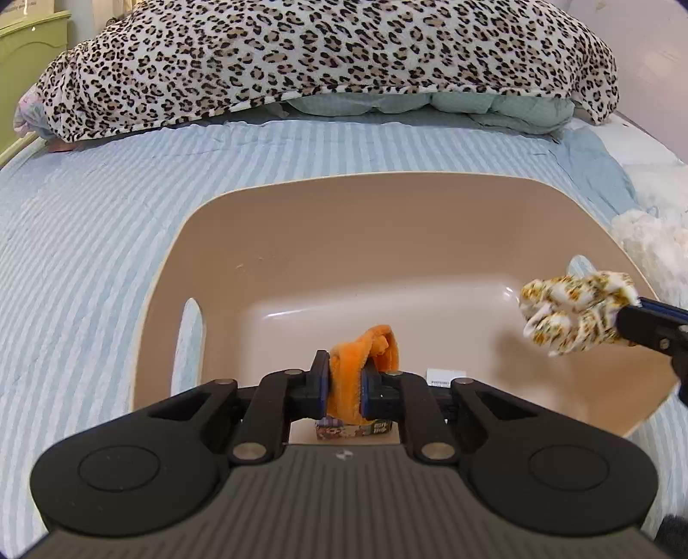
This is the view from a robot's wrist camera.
[request] Which is the far one, pixel x=409, y=448 or the bin at pixel x=430, y=224?
[reply] bin at pixel x=430, y=224
[request] I need the actual distance from pixel x=370, y=385 to the bin at pixel x=430, y=224, not the on-screen one. Give it in cm. Leave out the unit.
[reply] 17.4
[request] Has pixel x=160, y=281 got more than 8 centimetres of space between it and the camera? Write 1 for yes and 0 for no.
[reply] 1
[request] Checking: how far is pixel x=313, y=486 from my camera right now, in cm? Leave out the unit.
[reply] 5.0
[request] depth from camera for pixel x=370, y=385
Give it in cm. Leave out the unit.
[reply] 10.1
